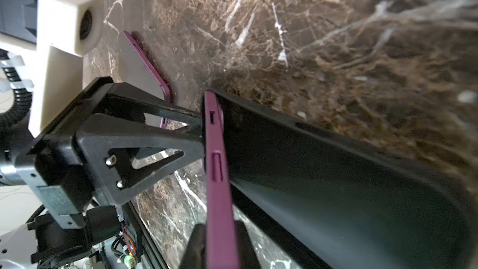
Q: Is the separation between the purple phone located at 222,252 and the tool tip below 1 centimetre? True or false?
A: False
